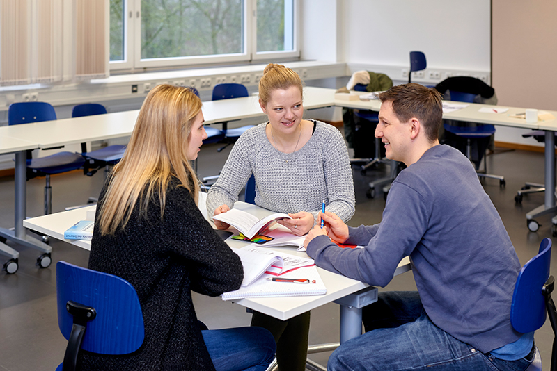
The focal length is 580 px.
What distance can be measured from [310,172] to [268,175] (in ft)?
0.57

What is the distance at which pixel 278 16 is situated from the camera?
26.8 ft

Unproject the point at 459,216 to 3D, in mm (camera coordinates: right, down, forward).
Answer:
(470, 80, 1492)

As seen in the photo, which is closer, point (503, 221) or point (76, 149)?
point (503, 221)

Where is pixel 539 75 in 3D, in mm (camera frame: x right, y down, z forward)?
(2844, -1204, 6277)

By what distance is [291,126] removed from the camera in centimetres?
227

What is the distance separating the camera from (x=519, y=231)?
4.07m

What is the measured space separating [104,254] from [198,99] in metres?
0.50

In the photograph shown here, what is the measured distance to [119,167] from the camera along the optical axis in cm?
161

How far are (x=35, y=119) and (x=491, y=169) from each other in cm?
430

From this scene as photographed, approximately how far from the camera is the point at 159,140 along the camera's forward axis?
1.51 m

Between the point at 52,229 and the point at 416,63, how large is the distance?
4.88 metres

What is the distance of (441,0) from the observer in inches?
278

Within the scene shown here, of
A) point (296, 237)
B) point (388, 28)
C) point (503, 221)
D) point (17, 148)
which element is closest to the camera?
point (296, 237)

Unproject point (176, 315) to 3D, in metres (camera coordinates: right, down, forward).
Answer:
(-0.26, 0.33, 1.45)

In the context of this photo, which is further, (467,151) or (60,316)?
(467,151)

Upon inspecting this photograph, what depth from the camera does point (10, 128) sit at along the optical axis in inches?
156

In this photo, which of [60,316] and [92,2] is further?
[92,2]

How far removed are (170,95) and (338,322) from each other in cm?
168

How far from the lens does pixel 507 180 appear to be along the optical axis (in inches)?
214

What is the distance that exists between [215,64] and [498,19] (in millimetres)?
3446

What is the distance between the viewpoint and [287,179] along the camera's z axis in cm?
233

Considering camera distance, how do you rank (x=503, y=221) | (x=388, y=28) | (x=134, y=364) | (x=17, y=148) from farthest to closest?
(x=388, y=28), (x=503, y=221), (x=17, y=148), (x=134, y=364)
